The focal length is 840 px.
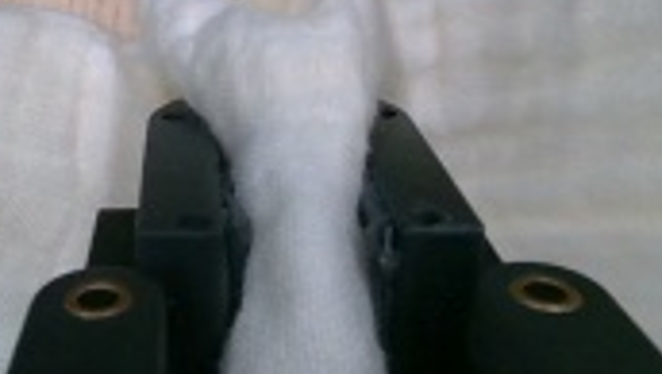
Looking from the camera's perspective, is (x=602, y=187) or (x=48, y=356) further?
(x=602, y=187)

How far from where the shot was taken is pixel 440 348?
0.075 meters

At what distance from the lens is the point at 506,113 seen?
0.103m

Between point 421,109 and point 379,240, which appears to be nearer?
point 379,240

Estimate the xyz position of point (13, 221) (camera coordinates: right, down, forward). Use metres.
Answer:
(-0.038, 0.004, 0.096)

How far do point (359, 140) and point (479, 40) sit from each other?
2.7 centimetres

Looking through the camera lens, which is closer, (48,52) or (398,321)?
(398,321)

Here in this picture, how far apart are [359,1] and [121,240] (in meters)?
0.041

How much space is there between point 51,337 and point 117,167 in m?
0.040

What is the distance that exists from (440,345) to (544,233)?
0.029 metres

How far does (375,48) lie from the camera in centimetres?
9.8

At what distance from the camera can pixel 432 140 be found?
3.97 inches

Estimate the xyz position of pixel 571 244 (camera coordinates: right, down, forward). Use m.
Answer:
(0.026, 0.006, 0.099)

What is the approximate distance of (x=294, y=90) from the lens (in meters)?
0.091

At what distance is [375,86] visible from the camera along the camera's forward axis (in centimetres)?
9.6

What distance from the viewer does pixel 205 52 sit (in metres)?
0.096

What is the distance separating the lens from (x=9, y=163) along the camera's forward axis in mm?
100

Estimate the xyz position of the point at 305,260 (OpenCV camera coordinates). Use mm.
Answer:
(-3, 7, 80)

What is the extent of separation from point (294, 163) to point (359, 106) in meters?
0.011

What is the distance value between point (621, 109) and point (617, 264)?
18mm

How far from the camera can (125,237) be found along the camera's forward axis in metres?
0.082
